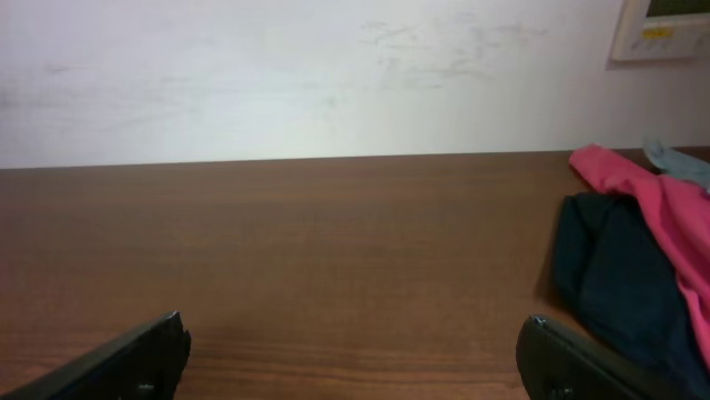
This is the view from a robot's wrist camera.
Is the fingertip distance to the pink fabric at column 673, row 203 shorter than 0.8 m?
[A] Yes
[B] No
[A]
